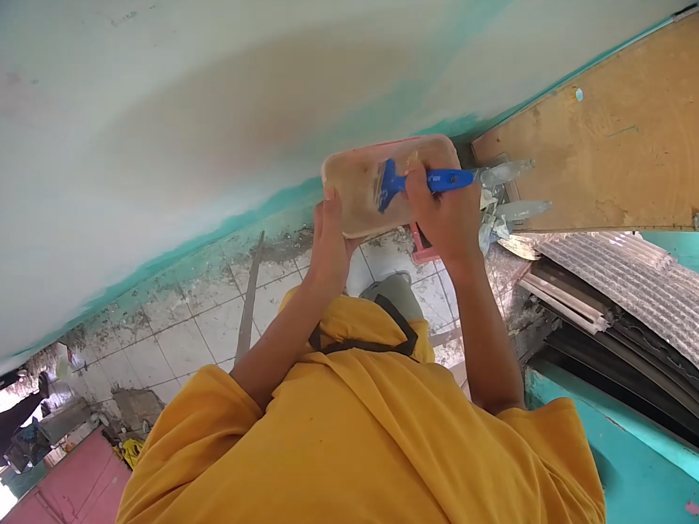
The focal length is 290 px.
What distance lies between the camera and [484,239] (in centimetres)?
87.2

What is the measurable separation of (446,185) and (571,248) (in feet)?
4.933

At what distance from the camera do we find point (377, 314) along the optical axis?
0.519 meters

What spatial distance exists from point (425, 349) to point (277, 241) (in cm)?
98.0

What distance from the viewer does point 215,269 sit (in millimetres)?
1293

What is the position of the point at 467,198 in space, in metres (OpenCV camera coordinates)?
(0.122, -0.067, 0.280)

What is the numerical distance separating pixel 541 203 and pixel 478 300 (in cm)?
57.1

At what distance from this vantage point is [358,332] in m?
0.445

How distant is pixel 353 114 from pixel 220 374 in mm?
547

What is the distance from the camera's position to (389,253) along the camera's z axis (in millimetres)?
1353

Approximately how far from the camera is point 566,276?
1155 millimetres

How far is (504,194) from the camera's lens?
3.076ft

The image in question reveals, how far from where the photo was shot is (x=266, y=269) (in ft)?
4.310

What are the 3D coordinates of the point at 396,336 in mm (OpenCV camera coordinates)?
(77, 121, 458)

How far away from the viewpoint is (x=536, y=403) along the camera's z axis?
1.375 m

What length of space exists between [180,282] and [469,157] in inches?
63.77

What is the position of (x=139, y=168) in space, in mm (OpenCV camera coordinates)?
(-545, -245, 583)
